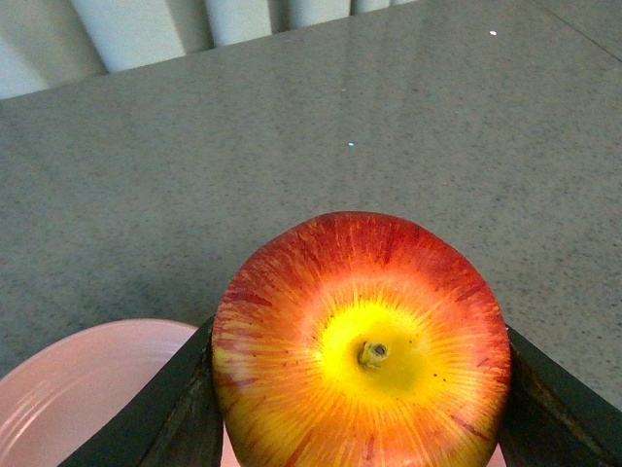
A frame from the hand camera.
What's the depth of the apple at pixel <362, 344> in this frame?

78 millimeters.

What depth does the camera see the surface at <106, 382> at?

243 millimeters.

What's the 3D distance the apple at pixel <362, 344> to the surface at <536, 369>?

34 millimeters.

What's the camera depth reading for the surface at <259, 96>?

417 millimeters.

